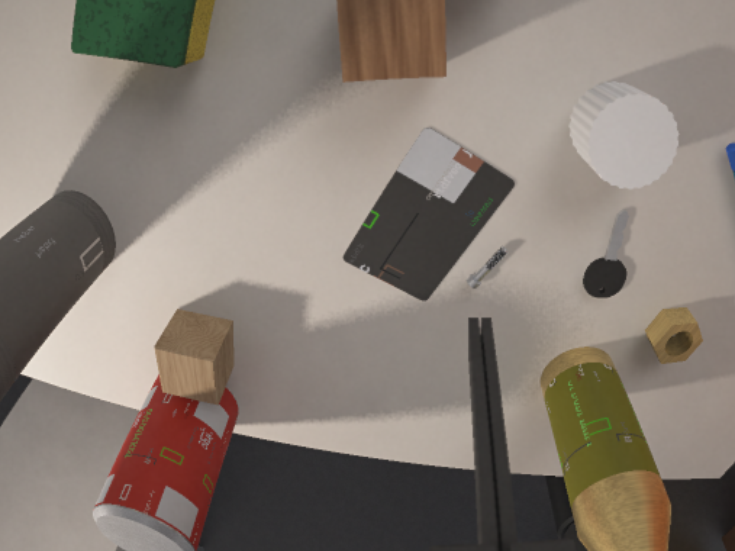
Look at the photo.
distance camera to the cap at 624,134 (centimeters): 18.2
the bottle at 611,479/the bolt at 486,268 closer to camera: bottle
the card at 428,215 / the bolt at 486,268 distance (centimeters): 4.3
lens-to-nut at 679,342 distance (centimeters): 26.5
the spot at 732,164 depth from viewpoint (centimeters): 20.1
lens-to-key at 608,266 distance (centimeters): 24.6
